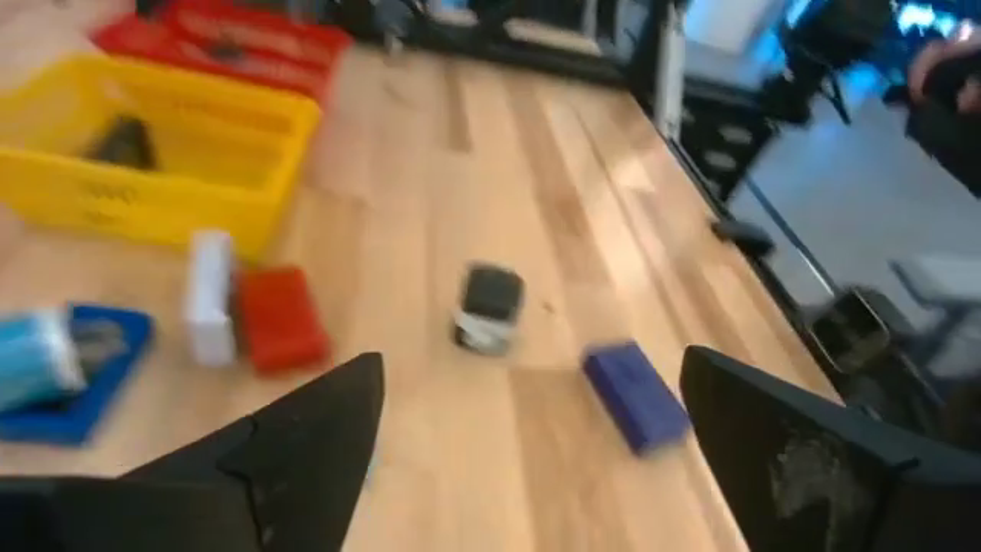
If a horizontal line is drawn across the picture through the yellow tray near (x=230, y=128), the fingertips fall below it.
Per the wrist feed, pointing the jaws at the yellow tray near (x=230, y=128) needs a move up.
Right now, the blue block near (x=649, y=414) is 176 mm from the gripper tips.
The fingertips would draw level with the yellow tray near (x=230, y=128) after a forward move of 248 mm.
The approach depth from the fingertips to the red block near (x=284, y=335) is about 122 mm.
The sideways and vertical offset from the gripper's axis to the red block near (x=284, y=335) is 113 mm left and 52 mm down.
